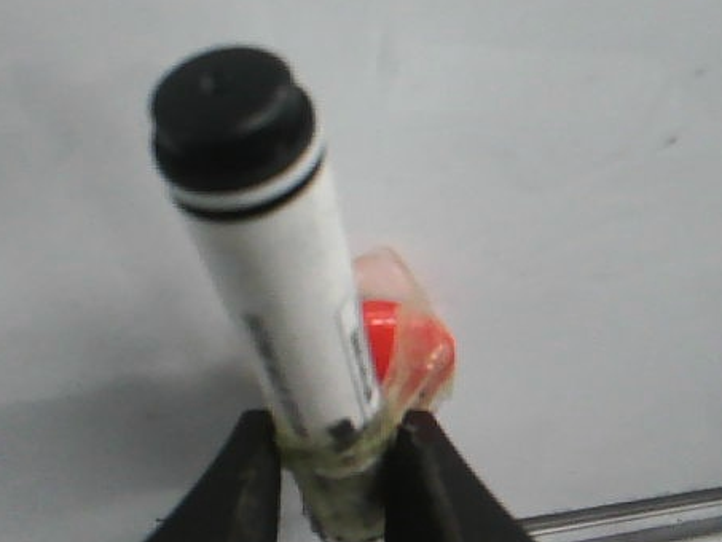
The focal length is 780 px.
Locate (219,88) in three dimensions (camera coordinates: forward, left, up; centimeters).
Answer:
(6.5, 1.2, 1.5)

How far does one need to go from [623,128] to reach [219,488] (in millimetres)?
77

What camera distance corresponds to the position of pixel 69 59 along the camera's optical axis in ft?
0.287

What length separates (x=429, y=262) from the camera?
12.7 cm

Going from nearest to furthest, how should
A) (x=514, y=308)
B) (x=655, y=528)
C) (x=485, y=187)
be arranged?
(x=485, y=187)
(x=514, y=308)
(x=655, y=528)

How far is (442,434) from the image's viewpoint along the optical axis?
105mm

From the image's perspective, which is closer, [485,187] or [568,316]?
[485,187]

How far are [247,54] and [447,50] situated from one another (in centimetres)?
3.9

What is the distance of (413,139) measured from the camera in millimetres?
108

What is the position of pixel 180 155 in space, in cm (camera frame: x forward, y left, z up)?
(6.4, 1.5, 0.9)

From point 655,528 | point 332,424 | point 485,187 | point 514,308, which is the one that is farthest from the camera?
point 655,528

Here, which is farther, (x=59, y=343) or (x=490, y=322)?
(x=490, y=322)

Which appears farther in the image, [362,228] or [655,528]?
[655,528]

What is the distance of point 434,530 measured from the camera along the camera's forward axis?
0.276 ft

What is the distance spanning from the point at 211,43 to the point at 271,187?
32mm

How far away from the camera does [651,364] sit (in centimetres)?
16.7

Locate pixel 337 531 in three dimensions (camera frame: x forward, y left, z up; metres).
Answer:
(0.120, 0.004, -0.039)

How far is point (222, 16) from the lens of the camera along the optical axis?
0.089 metres

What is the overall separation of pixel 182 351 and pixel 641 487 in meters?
0.139

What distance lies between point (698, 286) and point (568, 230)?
3.8cm

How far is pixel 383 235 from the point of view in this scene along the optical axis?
12.0 centimetres

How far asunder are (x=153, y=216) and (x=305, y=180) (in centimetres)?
4.4

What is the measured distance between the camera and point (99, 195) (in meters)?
0.102
